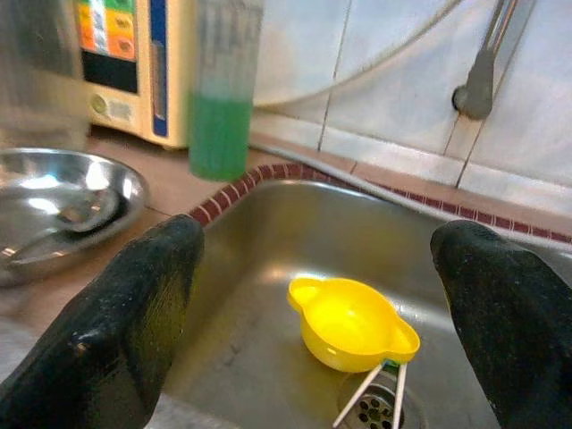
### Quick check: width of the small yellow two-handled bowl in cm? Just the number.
11.4

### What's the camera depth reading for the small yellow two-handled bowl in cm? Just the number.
37.7

